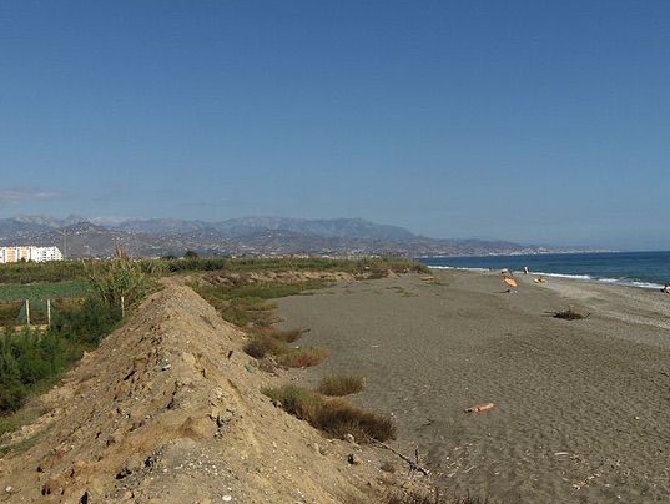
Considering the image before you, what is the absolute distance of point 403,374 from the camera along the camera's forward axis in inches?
621

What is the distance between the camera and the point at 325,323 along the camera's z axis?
27.2 m

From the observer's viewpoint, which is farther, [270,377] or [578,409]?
[270,377]

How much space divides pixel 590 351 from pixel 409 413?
951 centimetres

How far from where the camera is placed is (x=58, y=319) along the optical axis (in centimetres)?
1820

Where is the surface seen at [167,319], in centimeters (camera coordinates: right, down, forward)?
(-371, 152, 1367)

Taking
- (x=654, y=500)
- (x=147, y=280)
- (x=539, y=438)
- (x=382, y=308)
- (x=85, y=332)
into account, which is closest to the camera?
(x=654, y=500)

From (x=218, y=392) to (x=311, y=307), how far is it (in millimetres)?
28406

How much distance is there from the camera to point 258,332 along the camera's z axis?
72.5 ft

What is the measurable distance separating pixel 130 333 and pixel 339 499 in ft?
31.8

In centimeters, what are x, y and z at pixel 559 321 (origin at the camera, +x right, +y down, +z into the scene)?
(1021, 316, 2765)

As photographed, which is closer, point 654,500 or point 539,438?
point 654,500

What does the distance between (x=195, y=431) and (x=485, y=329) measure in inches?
789

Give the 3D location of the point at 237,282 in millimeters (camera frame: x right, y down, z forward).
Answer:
(-8738, 2764, 55163)

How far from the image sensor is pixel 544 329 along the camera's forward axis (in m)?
24.3

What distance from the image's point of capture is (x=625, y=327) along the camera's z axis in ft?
83.8

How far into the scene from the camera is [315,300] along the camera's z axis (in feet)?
133

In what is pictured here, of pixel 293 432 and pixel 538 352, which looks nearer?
pixel 293 432

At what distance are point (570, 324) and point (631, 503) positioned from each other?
19.8m

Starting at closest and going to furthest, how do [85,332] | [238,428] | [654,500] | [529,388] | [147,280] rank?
[238,428] → [654,500] → [529,388] → [85,332] → [147,280]

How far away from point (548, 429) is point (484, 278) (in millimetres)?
63891

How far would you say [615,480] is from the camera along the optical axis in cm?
806

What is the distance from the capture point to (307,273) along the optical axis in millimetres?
71854
